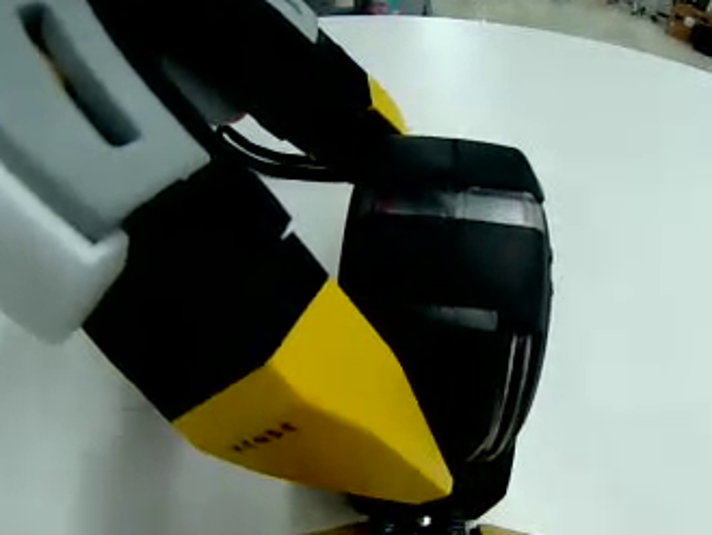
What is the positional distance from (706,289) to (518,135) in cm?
14.8

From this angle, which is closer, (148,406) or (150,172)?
(150,172)

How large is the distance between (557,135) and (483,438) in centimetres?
24.6

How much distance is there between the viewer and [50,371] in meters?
0.164

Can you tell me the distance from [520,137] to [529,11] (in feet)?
11.894

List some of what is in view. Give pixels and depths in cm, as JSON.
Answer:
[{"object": "tape measure", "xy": [453, 286], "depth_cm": 8.0}]

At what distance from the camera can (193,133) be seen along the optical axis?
2.19 inches

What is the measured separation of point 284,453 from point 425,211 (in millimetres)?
51

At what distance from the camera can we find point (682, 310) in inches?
6.61

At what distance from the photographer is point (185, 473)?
0.442 ft

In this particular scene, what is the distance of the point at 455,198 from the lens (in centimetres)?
8.8

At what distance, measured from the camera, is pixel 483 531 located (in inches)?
3.52

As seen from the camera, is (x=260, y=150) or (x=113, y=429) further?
(x=260, y=150)

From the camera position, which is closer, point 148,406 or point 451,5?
point 148,406

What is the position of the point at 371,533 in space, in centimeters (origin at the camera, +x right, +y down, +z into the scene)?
(0.2, 6.1, 9.3)

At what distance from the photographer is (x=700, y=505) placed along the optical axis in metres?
0.109

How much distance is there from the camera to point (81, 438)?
14.3 cm

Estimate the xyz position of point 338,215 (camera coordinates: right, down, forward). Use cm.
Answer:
(-0.9, -2.5, 21.7)
